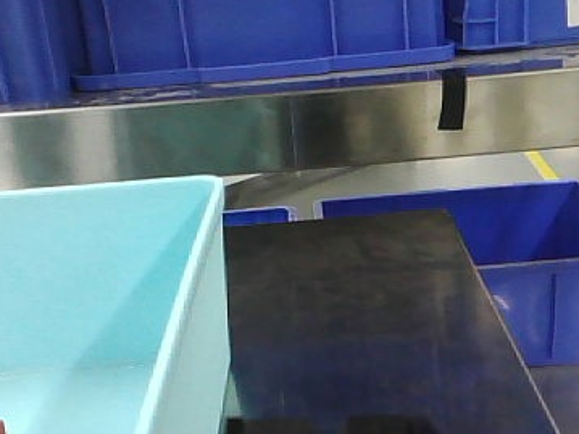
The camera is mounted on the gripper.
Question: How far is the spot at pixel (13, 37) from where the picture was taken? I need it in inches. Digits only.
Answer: 25.3

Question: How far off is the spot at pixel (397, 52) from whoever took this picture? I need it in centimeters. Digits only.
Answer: 73.9

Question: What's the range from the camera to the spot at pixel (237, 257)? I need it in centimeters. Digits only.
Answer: 56.7

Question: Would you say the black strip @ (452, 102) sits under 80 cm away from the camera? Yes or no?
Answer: Yes.

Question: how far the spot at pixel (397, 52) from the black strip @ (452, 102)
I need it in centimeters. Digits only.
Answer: 18.5

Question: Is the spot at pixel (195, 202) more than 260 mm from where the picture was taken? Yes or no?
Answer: Yes.

